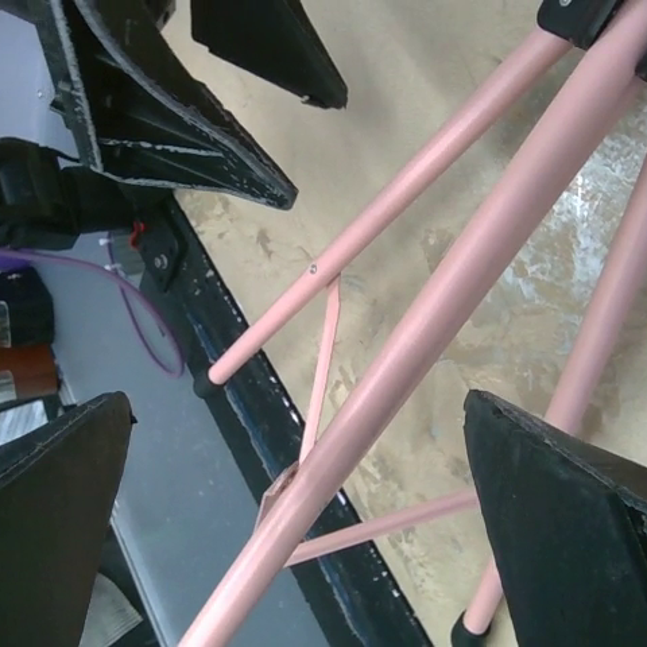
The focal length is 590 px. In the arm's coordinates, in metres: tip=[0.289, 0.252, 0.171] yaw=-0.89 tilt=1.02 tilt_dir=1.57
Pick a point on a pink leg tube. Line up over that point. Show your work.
Pink leg tube: at (542, 47)
Where the gripper would land: (383, 404)
Error right in the picture ≈ -0.001 m
Error up in the picture ≈ 0.104 m
Picture right, in the arm's axes = (cos(yaw), sin(yaw)) = (cos(-0.89), sin(-0.89)) = (0.629, -0.777)
Picture up, in the arm's axes = (-sin(yaw), cos(yaw)) = (0.777, 0.629)
Move = error right * picture right + error up * picture up = -0.001 * (0.629, -0.777) + 0.104 * (0.777, 0.629) = (0.080, 0.066) m
Target = tip + move = (0.289, 0.252) + (0.080, 0.066) = (0.369, 0.318) m
Distance to move = sqrt(0.080^2 + 0.066^2) = 0.104 m
Lined up before moving (within 0.02 m)? 0.104 >= 0.02, so no
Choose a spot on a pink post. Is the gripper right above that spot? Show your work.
Pink post: at (562, 140)
Where the gripper would land: (383, 404)
Error right in the picture ≈ 0.027 m
Error up in the picture ≈ 0.072 m
Picture right, in the arm's axes = (cos(yaw), sin(yaw)) = (cos(-0.89), sin(-0.89)) = (0.629, -0.777)
Picture up, in the arm's axes = (-sin(yaw), cos(yaw)) = (0.777, 0.629)
Move = error right * picture right + error up * picture up = 0.027 * (0.629, -0.777) + 0.072 * (0.777, 0.629) = (0.073, 0.024) m
Target = tip + move = (0.289, 0.252) + (0.073, 0.024) = (0.362, 0.276) m
Distance to move = sqrt(0.073^2 + 0.024^2) = 0.077 m
Lined up (within 0.02 m)? 0.077 >= 0.02, so no
